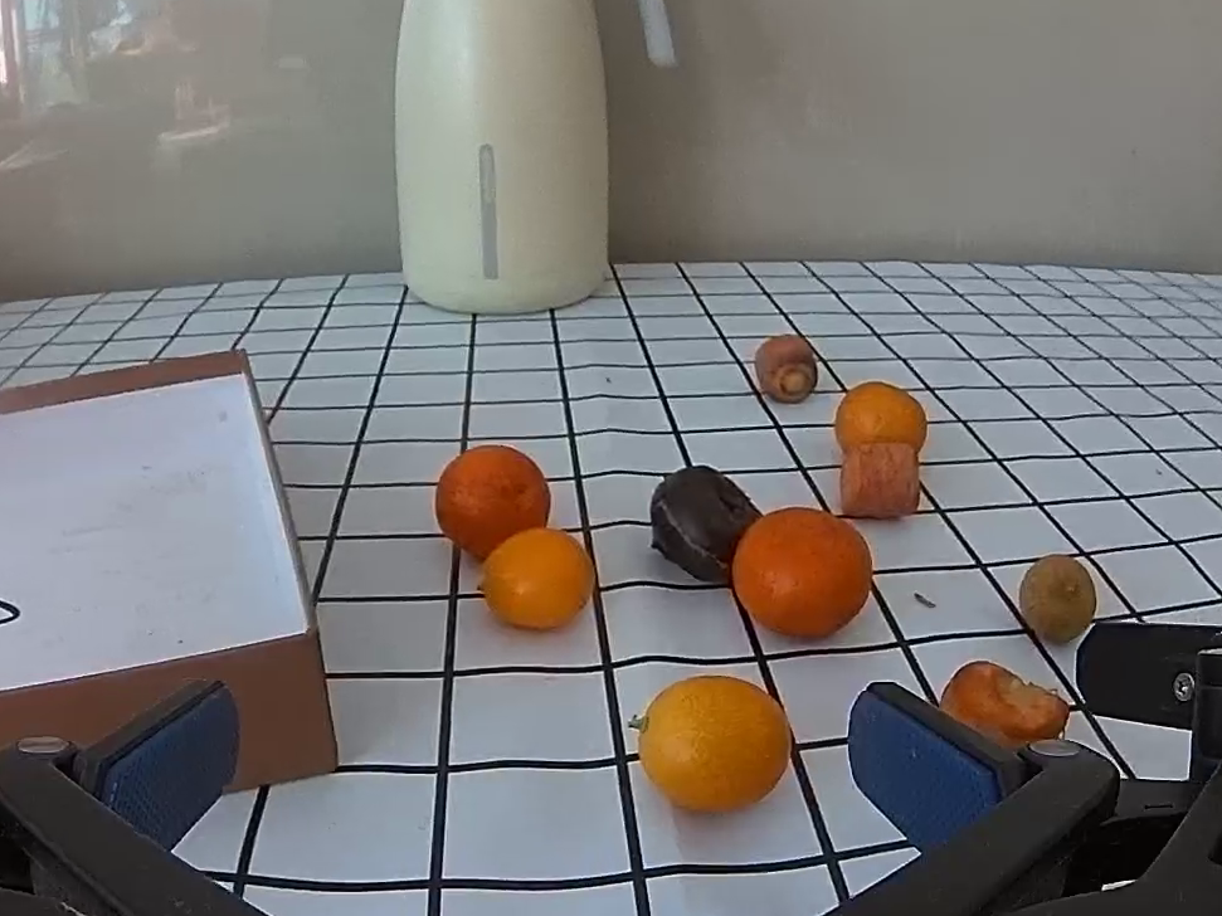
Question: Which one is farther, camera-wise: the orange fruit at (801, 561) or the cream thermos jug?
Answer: The cream thermos jug is deeper.

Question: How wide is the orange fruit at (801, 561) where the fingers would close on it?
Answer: My estimate is 4.3cm.

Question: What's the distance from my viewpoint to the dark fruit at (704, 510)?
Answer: Depth: 30.4cm.

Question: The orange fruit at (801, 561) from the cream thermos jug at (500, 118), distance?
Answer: Estimated: 34.8cm.

